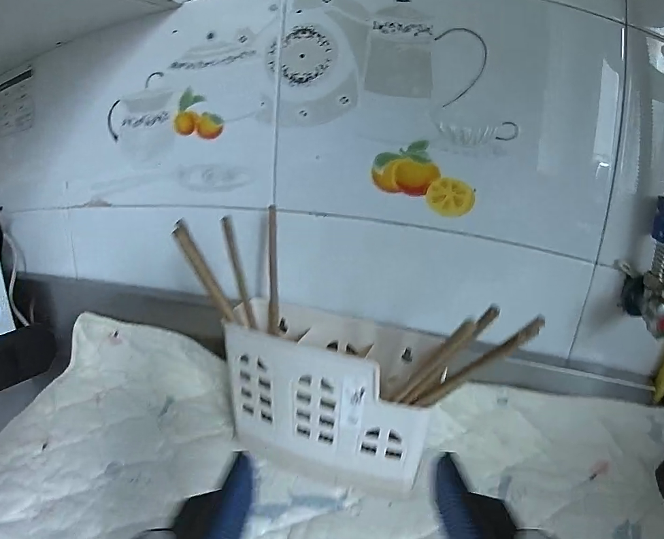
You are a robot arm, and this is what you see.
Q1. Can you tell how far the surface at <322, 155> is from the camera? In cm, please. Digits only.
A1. 40.7

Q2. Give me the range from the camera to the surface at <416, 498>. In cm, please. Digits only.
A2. 34.2

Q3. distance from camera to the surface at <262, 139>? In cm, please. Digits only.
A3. 41.8

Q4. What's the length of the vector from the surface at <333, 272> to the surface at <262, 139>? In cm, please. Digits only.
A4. 15.9

